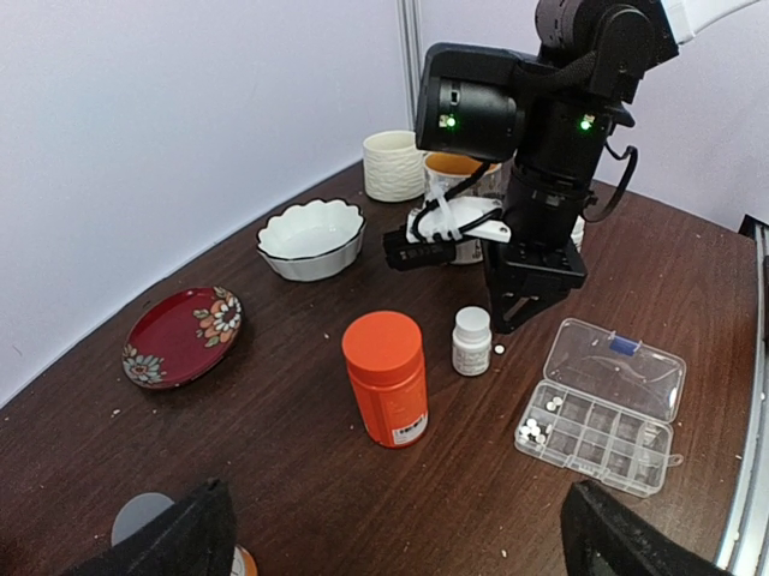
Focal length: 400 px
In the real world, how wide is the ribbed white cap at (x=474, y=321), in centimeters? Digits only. 2.8
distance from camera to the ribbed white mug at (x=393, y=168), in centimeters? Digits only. 56.8
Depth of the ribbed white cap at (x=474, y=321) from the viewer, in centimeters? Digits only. 32.7
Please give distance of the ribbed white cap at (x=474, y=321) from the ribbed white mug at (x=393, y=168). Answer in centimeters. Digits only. 32.5
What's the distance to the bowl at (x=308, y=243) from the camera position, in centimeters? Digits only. 53.5
